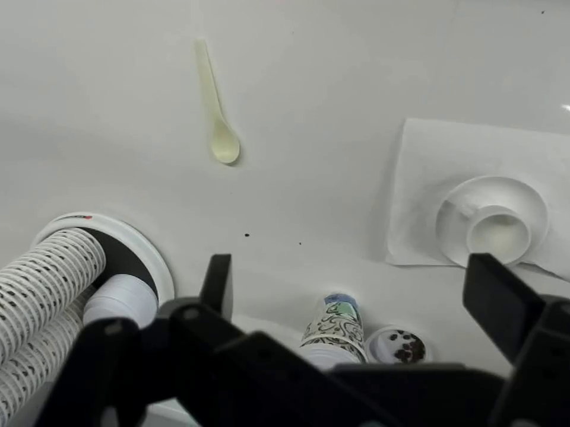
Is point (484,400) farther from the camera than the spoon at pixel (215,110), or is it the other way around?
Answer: the spoon at pixel (215,110)
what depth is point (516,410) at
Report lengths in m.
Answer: around 0.075 metres
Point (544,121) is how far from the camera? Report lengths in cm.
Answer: around 46.5 centimetres
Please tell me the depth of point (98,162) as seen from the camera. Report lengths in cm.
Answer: around 58.8 centimetres
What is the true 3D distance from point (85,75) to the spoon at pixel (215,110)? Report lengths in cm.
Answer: around 17.5 centimetres
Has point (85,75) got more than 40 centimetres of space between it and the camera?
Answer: yes
